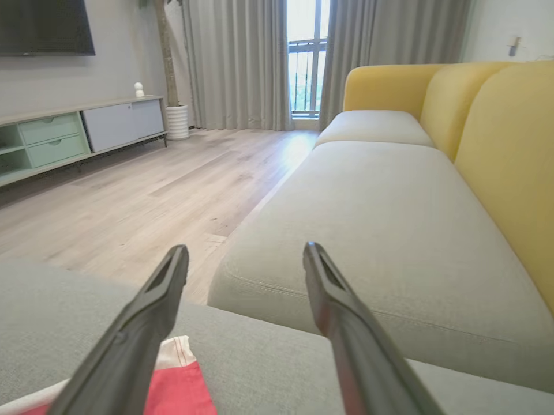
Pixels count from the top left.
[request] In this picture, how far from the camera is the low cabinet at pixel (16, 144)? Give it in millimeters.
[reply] 1596 millimeters
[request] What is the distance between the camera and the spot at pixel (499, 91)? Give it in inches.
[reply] 38.4 inches
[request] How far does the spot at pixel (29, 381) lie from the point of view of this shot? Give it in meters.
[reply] 0.251 meters
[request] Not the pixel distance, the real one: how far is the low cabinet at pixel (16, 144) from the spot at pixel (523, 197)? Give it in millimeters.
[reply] 2383 millimeters
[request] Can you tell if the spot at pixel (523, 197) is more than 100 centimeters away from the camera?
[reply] No
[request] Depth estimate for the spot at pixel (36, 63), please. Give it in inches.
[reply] 74.4 inches
